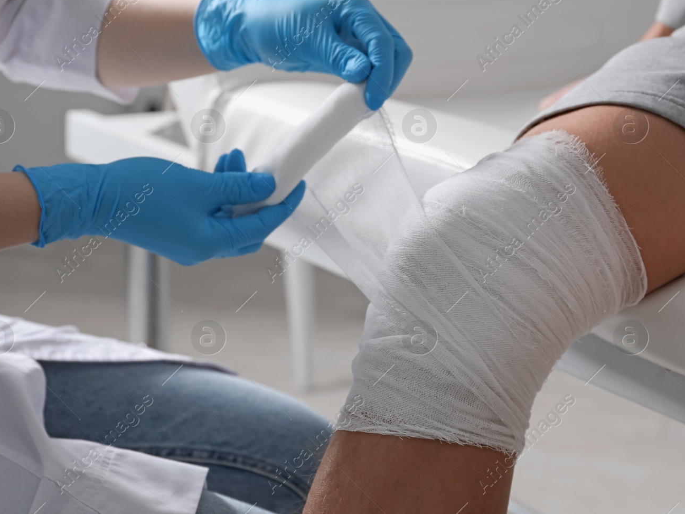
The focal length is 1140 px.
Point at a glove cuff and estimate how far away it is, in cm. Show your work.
Pixel: (64, 199)
Endpoints: (60, 239), (67, 163)
Span in the image = √((67 − 60)² + (239 − 163)²) = 76 px
True span ≈ 5.4 cm
Depth = focal length × true span ÷ span in the image = 1140 × 5.4 ÷ 76 = 81.0 cm
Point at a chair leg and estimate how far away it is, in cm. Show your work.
Pixel: (300, 319)
Endpoints: (298, 260), (303, 390)
Span in the image = √((303 − 298)² + (390 − 260)²) = 130 px
True span ≈ 18.4 cm
Depth = focal length × true span ÷ span in the image = 1140 × 18.4 ÷ 130 = 161.4 cm
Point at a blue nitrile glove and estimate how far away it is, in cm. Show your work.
Pixel: (159, 205)
Endpoints: (14, 170), (293, 211)
Span in the image = √((293 − 14)² + (211 − 170)²) = 282 px
True span ≈ 20.7 cm
Depth = focal length × true span ÷ span in the image = 1140 × 20.7 ÷ 282 = 83.7 cm
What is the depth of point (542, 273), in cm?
73.3
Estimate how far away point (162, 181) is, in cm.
84.0
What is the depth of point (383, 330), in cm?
74.1
